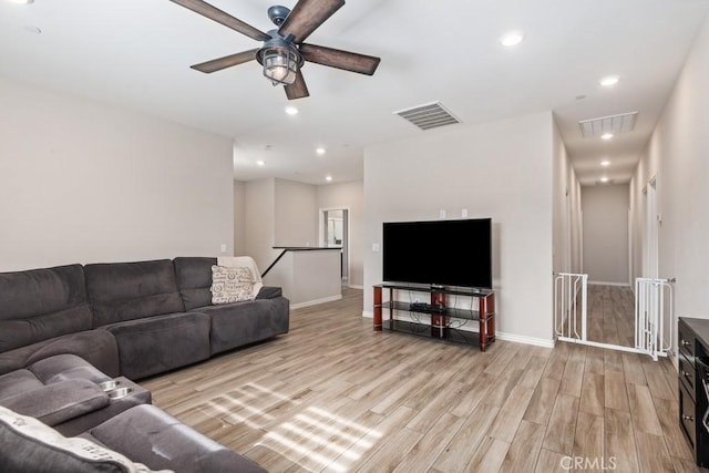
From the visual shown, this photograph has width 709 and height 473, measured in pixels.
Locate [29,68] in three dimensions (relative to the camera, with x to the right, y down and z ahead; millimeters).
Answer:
(-2866, -1484, 2986)

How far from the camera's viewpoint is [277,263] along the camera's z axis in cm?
625

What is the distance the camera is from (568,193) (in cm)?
575

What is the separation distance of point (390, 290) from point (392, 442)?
8.98ft

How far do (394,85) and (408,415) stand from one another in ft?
9.49

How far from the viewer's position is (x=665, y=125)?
12.3 feet

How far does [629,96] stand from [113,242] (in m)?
5.80

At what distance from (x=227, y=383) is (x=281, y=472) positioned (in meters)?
1.34

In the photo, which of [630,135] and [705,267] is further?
[630,135]

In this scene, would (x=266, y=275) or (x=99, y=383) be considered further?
(x=266, y=275)

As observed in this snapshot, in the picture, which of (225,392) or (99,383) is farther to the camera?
(225,392)

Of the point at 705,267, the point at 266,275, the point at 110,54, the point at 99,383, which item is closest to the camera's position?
the point at 99,383

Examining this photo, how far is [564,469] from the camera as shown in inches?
73.3

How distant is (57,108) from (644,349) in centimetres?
667

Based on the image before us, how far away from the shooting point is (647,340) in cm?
383

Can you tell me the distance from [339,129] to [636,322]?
13.8ft

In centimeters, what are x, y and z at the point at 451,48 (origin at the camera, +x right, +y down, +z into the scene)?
(76, -148, 266)

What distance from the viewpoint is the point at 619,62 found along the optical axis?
9.40ft

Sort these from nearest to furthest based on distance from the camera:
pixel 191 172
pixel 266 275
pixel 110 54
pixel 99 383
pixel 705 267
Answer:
pixel 99 383 → pixel 705 267 → pixel 110 54 → pixel 191 172 → pixel 266 275

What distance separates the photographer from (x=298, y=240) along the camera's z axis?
8836 mm

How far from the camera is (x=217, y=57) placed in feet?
9.29

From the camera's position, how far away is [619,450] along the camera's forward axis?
2.02 m

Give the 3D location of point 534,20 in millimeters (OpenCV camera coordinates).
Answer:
(1230, -1476, 2314)
